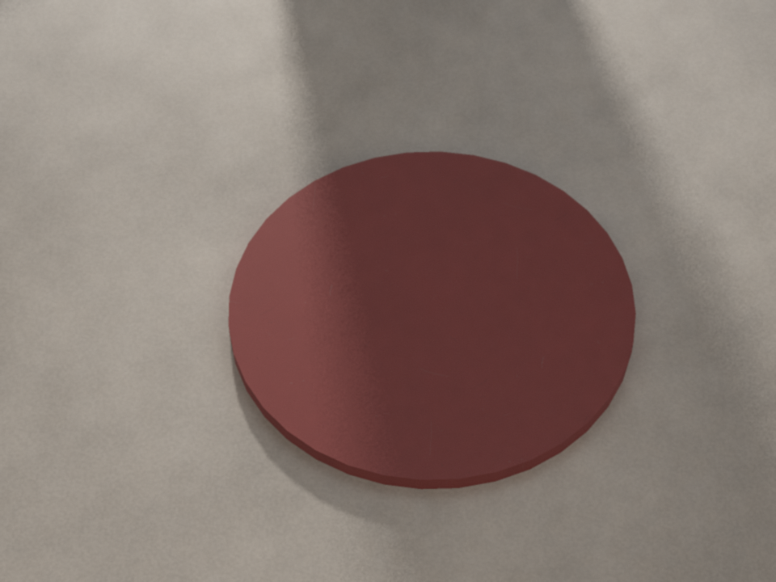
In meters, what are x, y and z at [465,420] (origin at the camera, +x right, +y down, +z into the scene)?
(0.017, 0.029, 0.420)

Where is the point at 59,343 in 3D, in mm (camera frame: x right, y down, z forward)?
(-77, 12, 439)

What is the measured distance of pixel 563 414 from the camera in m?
0.42

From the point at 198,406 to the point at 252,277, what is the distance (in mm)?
36

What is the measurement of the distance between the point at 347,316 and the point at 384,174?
4.4cm

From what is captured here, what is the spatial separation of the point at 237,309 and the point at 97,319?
0.03m

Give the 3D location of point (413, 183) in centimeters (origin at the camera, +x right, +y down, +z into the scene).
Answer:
(0.6, -2.6, 46.2)

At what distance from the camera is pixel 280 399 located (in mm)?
424

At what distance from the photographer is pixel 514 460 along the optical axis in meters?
0.41

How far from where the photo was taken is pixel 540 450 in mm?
415

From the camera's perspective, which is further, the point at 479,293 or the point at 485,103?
the point at 485,103

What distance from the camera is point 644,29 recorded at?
49.8 cm

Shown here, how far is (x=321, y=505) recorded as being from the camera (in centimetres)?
41.2

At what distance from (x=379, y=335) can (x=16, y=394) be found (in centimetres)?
8.4

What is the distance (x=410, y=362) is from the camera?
43.0cm

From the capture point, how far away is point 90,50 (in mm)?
496

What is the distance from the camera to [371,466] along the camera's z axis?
413 millimetres

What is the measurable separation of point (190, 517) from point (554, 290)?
10.1 centimetres

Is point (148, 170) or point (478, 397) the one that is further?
point (148, 170)

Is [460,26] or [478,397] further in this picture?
[460,26]

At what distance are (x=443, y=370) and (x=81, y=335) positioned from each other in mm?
86
